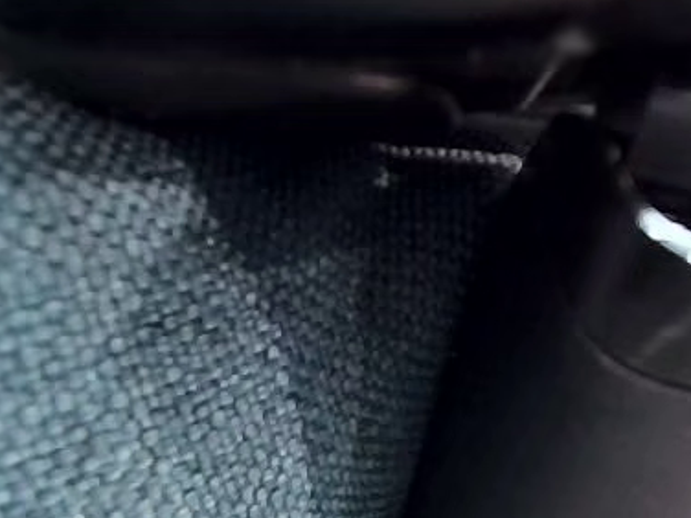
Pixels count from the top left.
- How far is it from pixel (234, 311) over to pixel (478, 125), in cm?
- 3.4 centimetres.
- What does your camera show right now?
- It shows a close-up of coarse, blue-grey woven fabric, partly in shadow, with dark, smooth parts along the top and right.
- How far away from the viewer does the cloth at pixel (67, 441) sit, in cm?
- 4.9 centimetres.
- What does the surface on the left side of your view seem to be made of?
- Woven fabric
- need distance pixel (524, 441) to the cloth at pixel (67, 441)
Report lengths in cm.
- 4.3 centimetres.
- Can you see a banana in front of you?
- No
